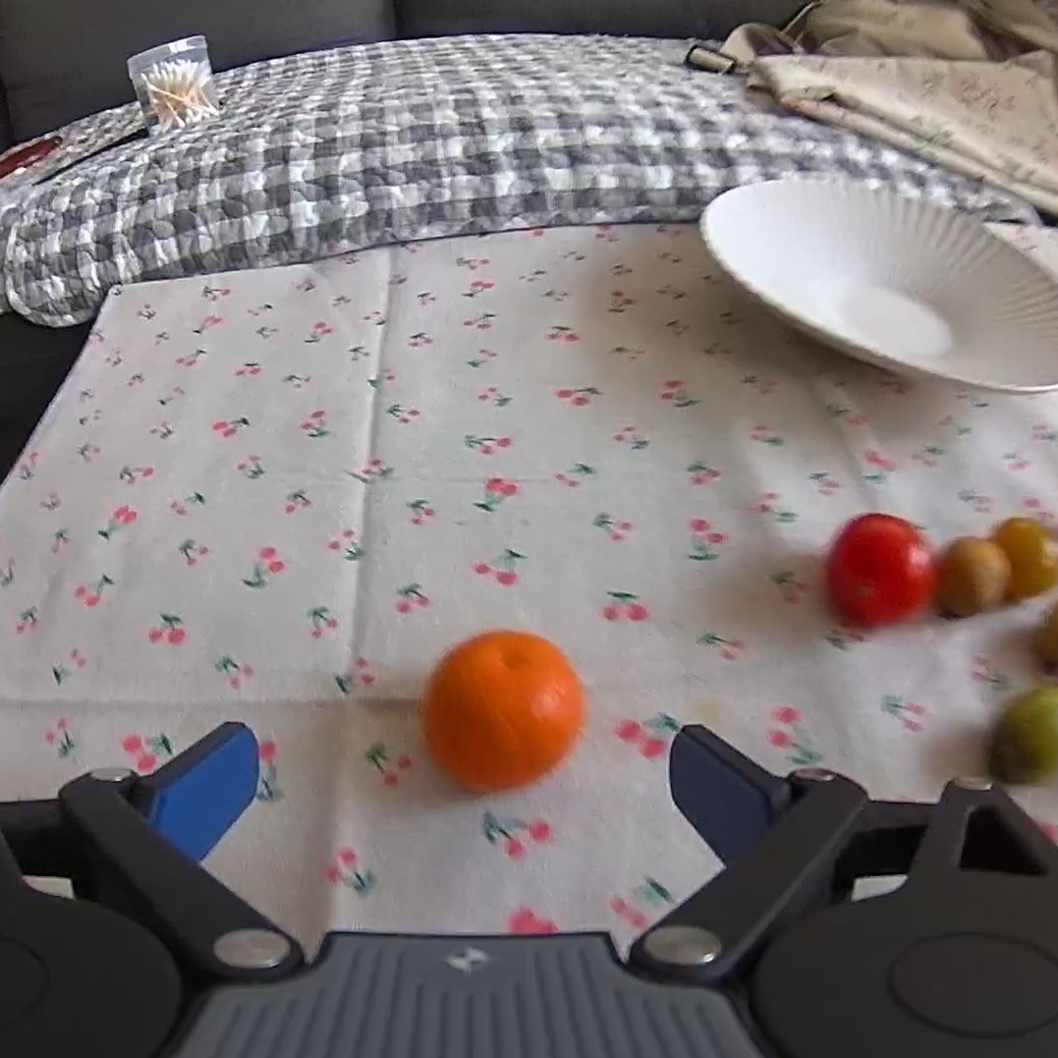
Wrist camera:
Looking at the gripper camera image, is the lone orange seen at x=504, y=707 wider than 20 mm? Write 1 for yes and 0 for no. 1
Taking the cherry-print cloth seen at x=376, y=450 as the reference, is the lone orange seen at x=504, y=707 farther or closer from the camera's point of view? Closer
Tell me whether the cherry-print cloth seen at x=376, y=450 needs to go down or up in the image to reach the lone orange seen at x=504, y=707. Down
